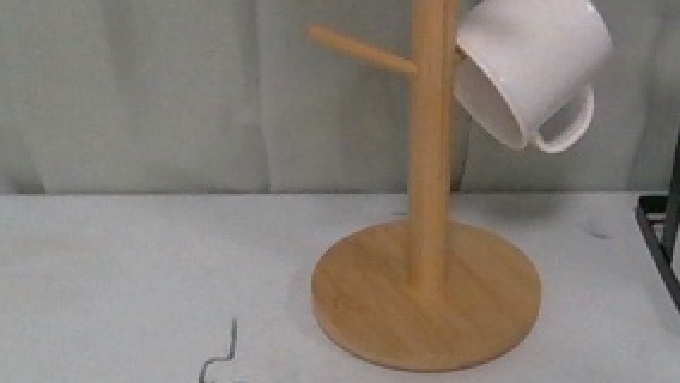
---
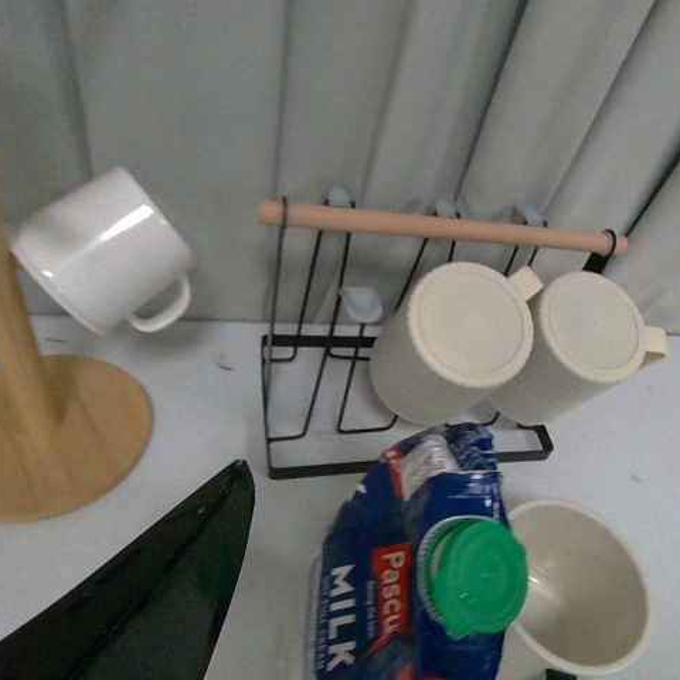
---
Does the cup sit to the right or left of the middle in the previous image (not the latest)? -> Right
